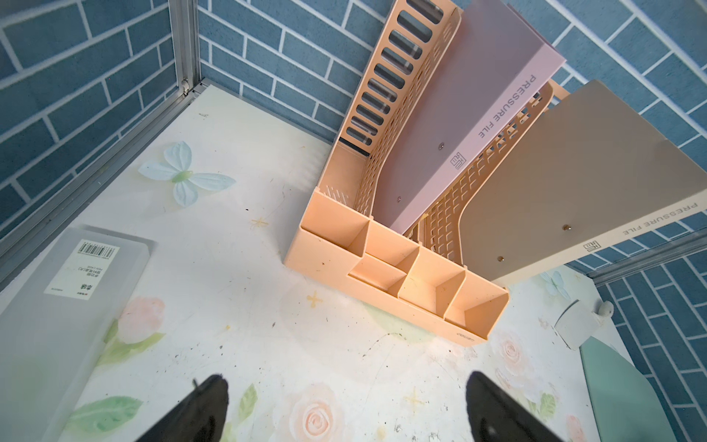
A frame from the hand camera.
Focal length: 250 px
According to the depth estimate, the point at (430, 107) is 13.1 in from the camera.
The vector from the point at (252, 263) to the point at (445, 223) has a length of 13.3 in.
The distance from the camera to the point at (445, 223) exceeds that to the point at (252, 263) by 4.7 in.
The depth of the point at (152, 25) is 15.7 in.
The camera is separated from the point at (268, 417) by 10.4 in.
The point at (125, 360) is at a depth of 9.5 in.
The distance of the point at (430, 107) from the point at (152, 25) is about 18.0 in.
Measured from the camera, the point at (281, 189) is 16.7 in away.
